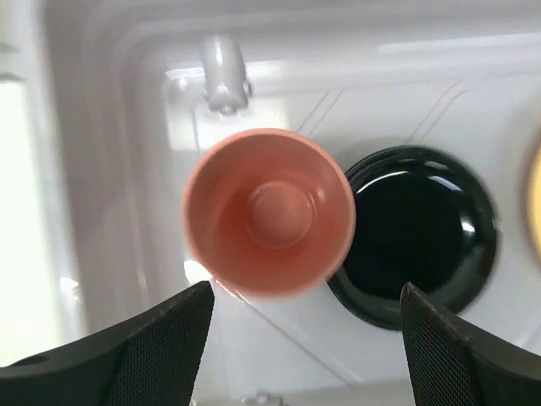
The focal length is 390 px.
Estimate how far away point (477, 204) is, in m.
0.320
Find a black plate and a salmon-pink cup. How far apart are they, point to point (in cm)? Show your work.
Black plate: pixel (425, 215), depth ~ 32.4 cm
Salmon-pink cup: pixel (270, 205), depth ~ 31.7 cm
Difference across the image ~ 12.7 cm
Depth difference = 32.4 - 31.7 = 0.7 cm
Straight-line distance = sqrt(difference across the image**2 + depth difference**2) = sqrt(12.7**2 + 0.7**2) = 12.7 cm
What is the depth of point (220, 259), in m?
0.220
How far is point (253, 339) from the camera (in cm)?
33.4
